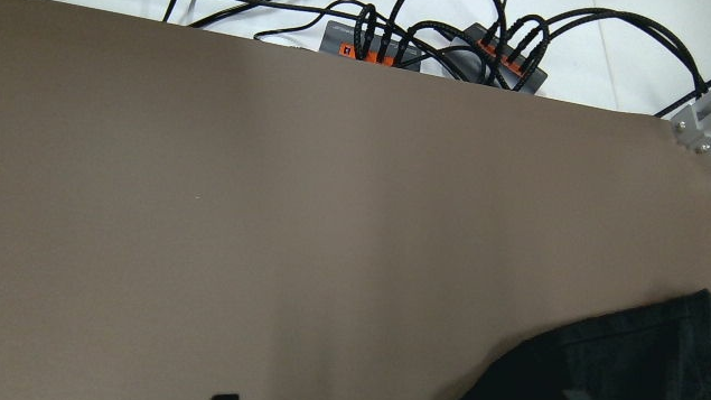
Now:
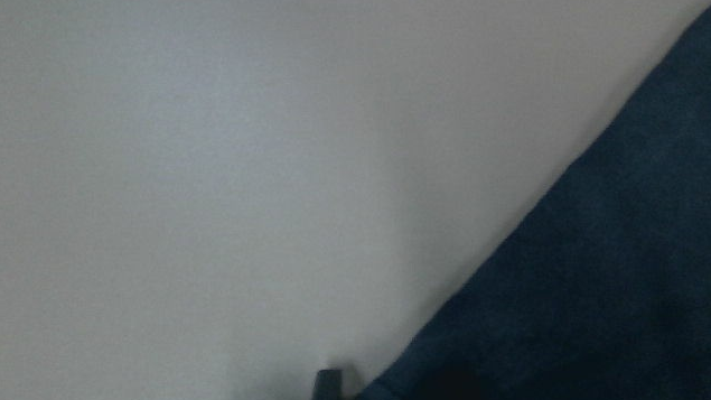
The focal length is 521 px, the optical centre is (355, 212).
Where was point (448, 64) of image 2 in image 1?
[367, 360]
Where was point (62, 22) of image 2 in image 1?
[103, 246]
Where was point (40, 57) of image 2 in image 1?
[79, 272]
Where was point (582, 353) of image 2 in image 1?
out of view
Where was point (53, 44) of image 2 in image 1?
[91, 263]
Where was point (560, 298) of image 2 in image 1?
out of view
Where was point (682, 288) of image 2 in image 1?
out of view
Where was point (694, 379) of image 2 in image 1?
out of view
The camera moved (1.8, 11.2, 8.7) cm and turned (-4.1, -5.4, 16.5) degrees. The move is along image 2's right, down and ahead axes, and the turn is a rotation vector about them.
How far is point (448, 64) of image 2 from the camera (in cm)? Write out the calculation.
In image 1: (367, 360)
Lens distortion: small
Corrected for the turn = (367, 360) rotated by (4.1, 5.4, -16.5) degrees = (451, 306)
Shift in y = 306 − 64 = 242 px
Pixels from centre = 306 − 212 = 94 px
Depth = (focal length × move down − pixels from centre × move ahead) / shift = (521 × 11.2 − 94 × 8.7) / 242 = (5835.2 − 817.8) / 242 = 5017.4 / 242 = 20.7 cm
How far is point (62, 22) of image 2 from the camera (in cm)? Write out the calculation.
In image 1: (103, 246)
Lens distortion: small
Corrected for the turn = (103, 246) rotated by (4.1, 5.4, -16.5) degrees = (176, 269)
Shift in y = 269 − 22 = 247 px
Pixels from centre = 269 − 212 = 57 px
Depth = (focal length × move down − pixels from centre × move ahead) / shift = (521 × 11.2 − 57 × 8.7) / 247 = (5835.2 − 495.9) / 247 = 5339.3 / 247 = 21.6 cm
